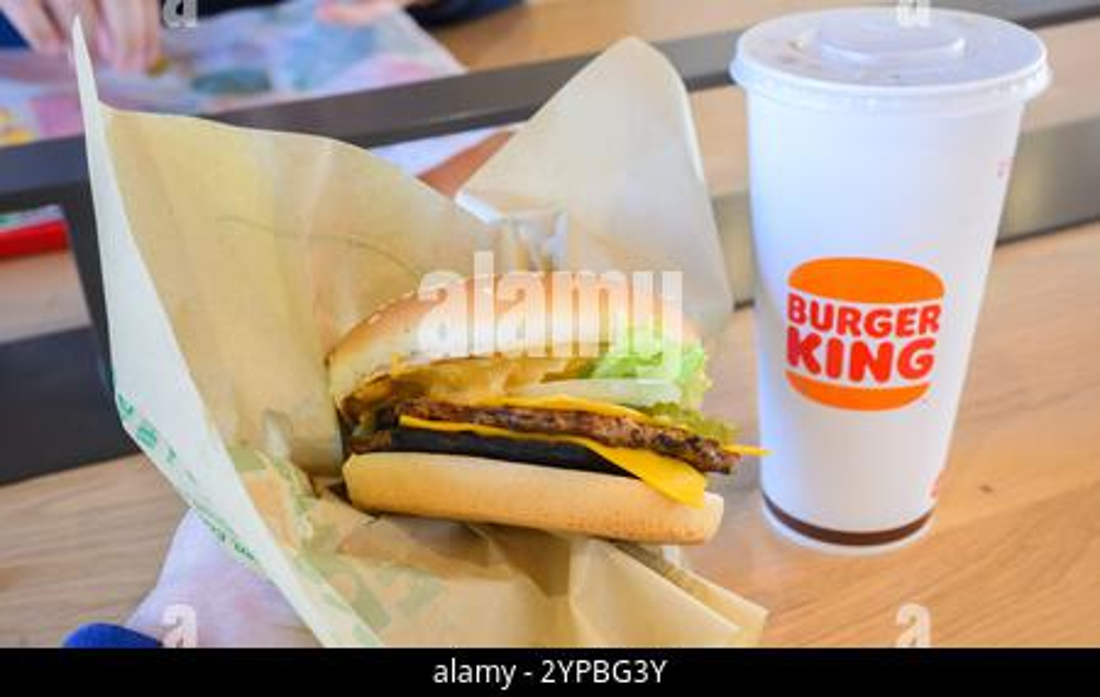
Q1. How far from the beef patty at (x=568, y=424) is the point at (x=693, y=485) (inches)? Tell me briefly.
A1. Around 1.5 inches.

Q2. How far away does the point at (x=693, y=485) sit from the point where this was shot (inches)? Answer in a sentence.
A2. It's about 18.0 inches away.

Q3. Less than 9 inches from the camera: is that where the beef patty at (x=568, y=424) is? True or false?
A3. False

